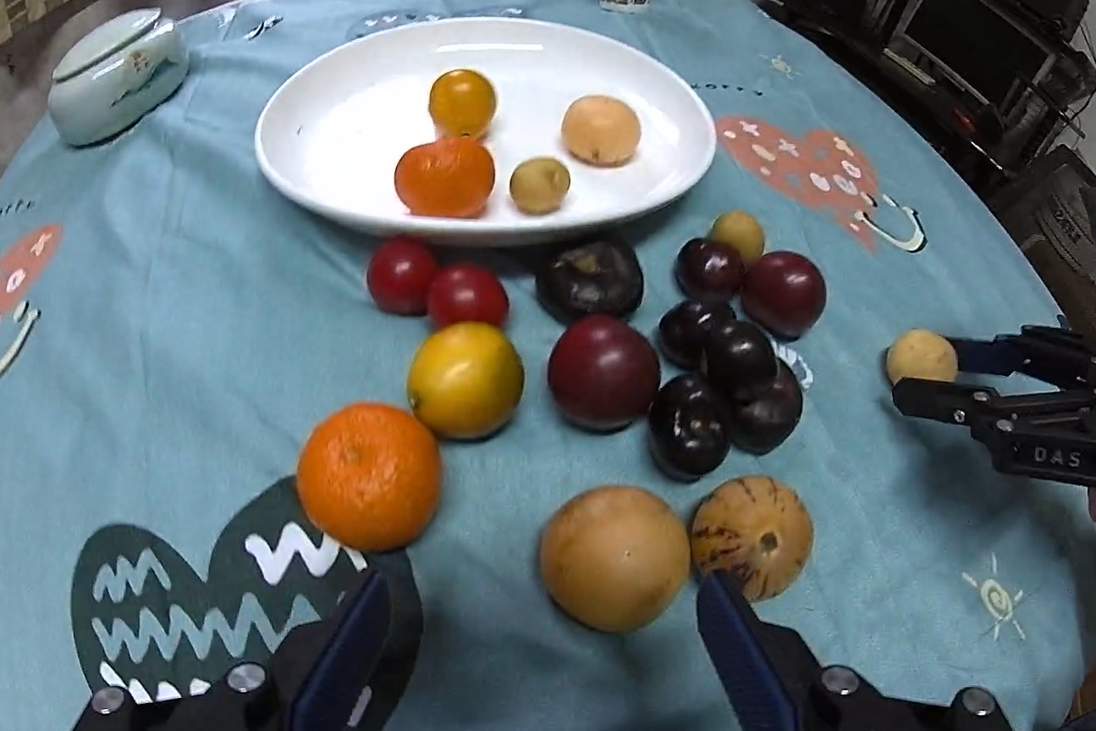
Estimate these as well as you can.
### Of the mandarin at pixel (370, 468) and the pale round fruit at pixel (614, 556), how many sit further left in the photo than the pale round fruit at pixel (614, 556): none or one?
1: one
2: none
1

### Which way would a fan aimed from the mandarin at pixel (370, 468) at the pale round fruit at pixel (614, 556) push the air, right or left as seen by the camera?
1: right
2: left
1

